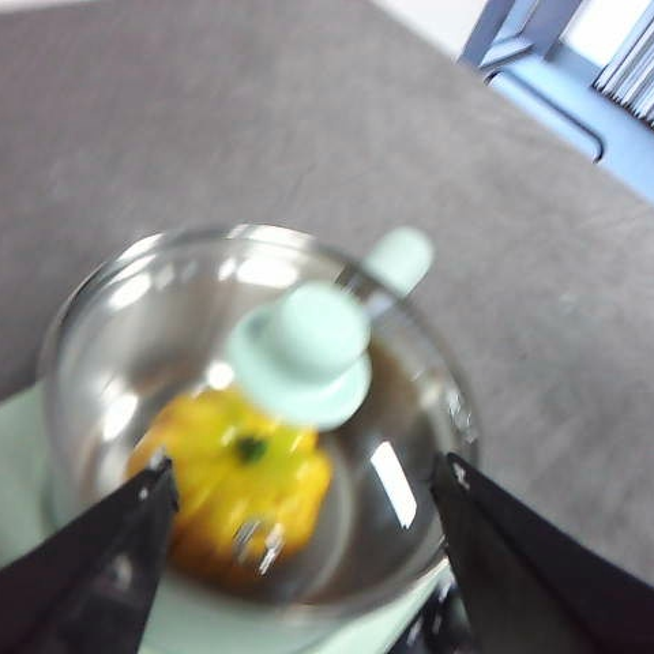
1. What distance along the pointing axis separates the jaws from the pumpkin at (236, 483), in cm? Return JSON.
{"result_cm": 9.6}
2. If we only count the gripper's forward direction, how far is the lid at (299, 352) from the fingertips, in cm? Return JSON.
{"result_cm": 6.8}
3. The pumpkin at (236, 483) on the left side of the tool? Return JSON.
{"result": true}
